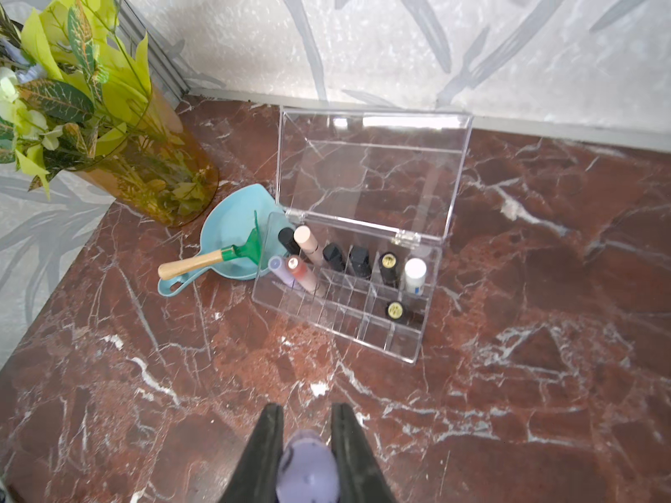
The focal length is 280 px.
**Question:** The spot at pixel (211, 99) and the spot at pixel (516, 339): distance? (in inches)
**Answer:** ~25.8 in.

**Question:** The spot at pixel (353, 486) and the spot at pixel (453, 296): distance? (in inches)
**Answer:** ~11.7 in.

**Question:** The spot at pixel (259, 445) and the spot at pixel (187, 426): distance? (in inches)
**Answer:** ~14.0 in.

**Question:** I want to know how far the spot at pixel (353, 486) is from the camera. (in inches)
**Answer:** ~2.4 in.

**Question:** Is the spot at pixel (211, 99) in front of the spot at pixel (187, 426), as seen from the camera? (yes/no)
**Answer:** No.

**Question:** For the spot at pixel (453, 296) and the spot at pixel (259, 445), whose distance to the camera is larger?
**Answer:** The spot at pixel (453, 296).

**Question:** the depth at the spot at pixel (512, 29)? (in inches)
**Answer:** ~13.2 in.

